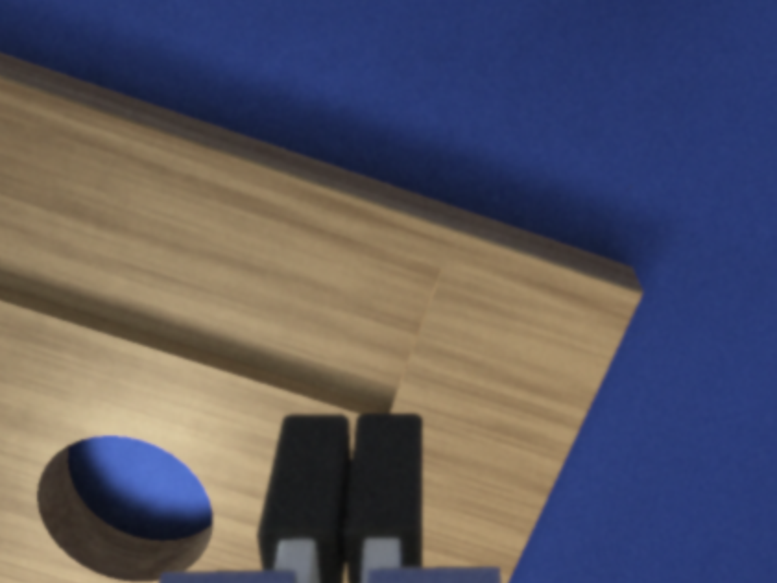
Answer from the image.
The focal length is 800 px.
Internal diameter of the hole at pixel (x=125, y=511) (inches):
1.7
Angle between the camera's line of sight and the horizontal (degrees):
66
